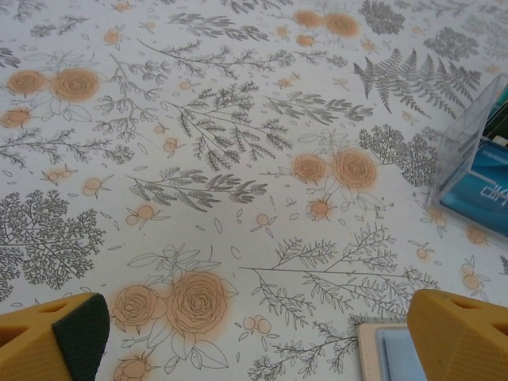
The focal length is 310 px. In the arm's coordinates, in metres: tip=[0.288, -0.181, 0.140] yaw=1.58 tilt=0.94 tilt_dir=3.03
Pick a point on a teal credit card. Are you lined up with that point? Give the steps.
Teal credit card: at (479, 198)
Where the gripper would land if lowered straight down: (226, 334)
Error right in the picture ≈ 0.199 m
Error up in the picture ≈ 0.099 m
Picture right, in the arm's axes = (cos(yaw), sin(yaw)) = (cos(1.58), sin(1.58)) = (-0.009, 1.000)
Picture up, in the arm's axes = (-sin(yaw), cos(yaw)) = (-1.000, -0.009)
Move = error right × picture right + error up × picture up = 0.199 × (-0.009, 1.000) + 0.099 × (-1.000, -0.009) = (-0.101, 0.198) m
New position = tip + move = (0.288, -0.181) + (-0.101, 0.198) = (0.187, 0.017) m
Length of the move = √((-0.101)² + 0.198²) = 0.222 m
Lined up (within 0.02 m)? 0.222 ≥ 0.02, so no
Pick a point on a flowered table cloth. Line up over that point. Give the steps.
Flowered table cloth: at (217, 162)
Where the gripper would land if lowered straight down: (226, 334)
Error right in the picture ≈ -0.012 m
Error up in the picture ≈ 0.132 m
Picture right, in the arm's axes = (cos(yaw), sin(yaw)) = (cos(1.58), sin(1.58)) = (-0.009, 1.000)
Picture up, in the arm's axes = (-sin(yaw), cos(yaw)) = (-1.000, -0.009)
Move = error right × picture right + error up × picture up = -0.012 × (-0.009, 1.000) + 0.132 × (-1.000, -0.009) = (-0.132, -0.013) m
New position = tip + move = (0.288, -0.181) + (-0.132, -0.013) = (0.156, -0.194) m
Length of the move = √((-0.132)² + (-0.013)²) = 0.133 m
Lined up to begin with (within 0.02 m)? 0.133 ≥ 0.02, so no
